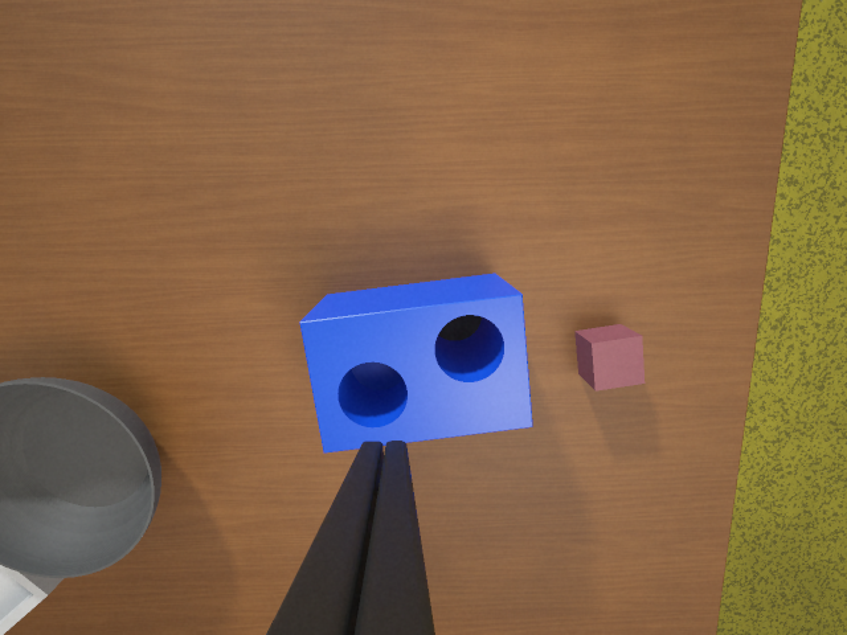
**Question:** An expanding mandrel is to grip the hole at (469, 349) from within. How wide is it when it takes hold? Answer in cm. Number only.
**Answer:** 3.1

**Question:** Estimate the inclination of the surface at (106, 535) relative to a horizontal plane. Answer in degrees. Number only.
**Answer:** 56

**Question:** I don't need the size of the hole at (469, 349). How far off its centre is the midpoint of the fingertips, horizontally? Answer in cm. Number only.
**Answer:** 3.3

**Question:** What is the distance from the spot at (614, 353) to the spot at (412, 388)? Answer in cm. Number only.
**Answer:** 11.6

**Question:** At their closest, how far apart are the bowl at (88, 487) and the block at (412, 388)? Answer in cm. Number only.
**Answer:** 9.7

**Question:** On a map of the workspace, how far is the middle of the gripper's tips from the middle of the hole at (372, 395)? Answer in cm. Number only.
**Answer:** 1.9

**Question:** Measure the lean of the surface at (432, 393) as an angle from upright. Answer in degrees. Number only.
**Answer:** 90

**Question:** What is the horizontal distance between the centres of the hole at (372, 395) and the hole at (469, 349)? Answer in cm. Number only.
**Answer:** 4.7

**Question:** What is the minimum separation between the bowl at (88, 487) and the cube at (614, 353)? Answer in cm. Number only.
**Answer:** 23.7

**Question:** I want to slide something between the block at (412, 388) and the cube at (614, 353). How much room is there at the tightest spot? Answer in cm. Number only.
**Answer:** 4.3

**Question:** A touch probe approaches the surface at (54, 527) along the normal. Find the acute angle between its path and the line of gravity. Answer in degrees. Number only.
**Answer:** 53

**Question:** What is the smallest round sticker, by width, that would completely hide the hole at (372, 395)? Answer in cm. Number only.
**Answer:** 3.1

